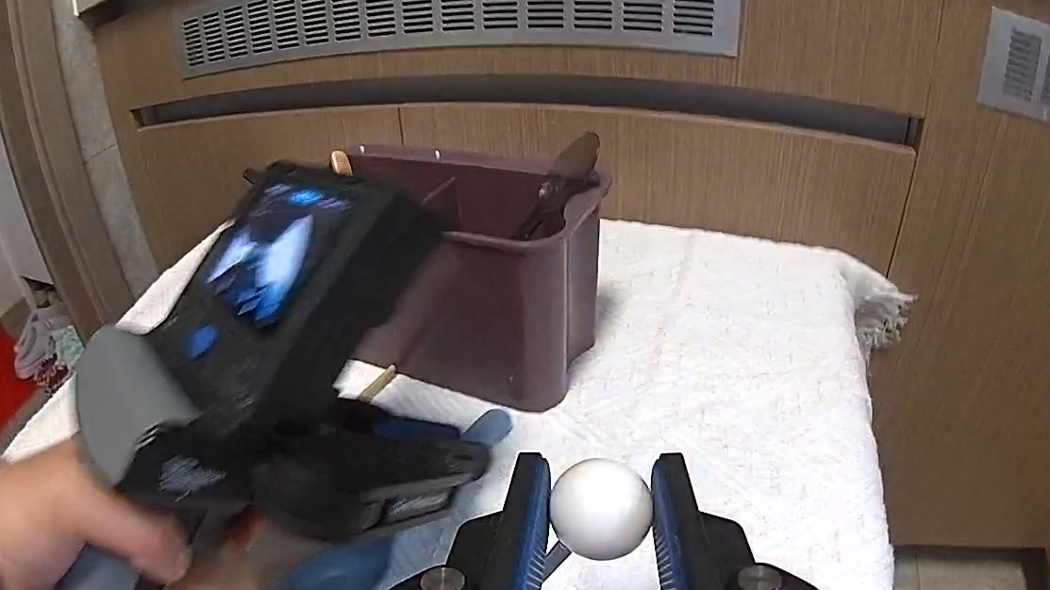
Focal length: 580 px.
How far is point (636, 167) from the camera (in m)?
0.465
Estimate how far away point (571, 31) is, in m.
0.408
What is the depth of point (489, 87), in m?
0.459
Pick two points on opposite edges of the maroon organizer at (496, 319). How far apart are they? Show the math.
True size ≈ 13.5 cm
Edge pixels: (456, 389), (481, 154)
Size in the image = √((481 − 456)² + (389 − 154)²) = 236 px
